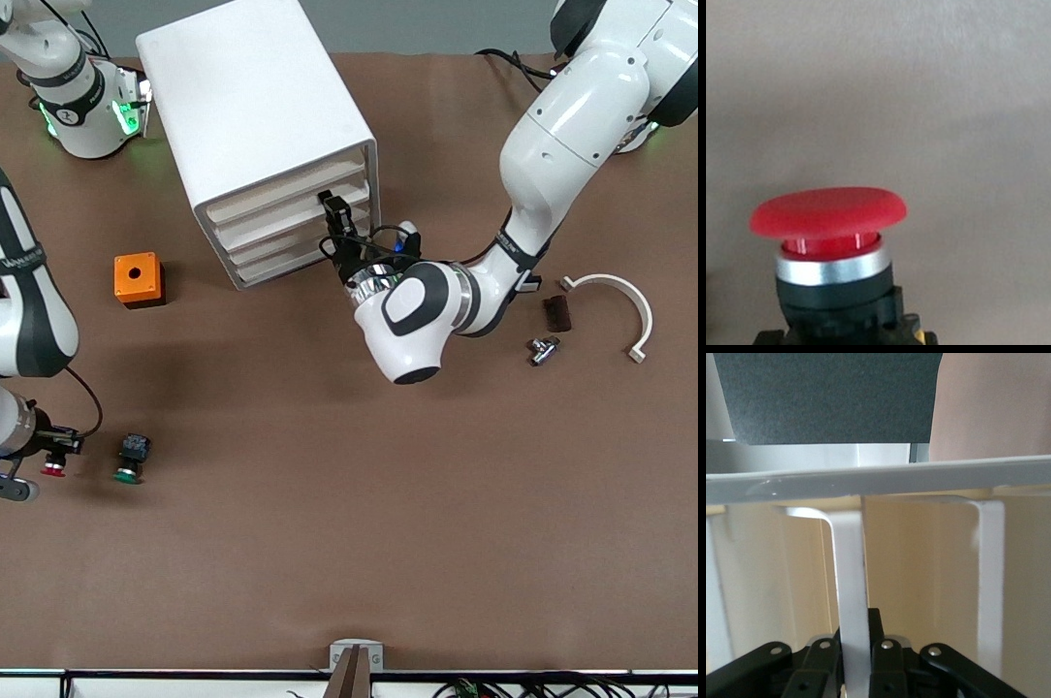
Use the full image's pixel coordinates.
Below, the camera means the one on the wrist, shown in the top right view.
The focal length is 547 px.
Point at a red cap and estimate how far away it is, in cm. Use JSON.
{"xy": [829, 211], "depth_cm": 13.7}
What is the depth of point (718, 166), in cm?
21.6
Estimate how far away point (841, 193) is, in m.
0.15
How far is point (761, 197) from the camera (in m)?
0.22
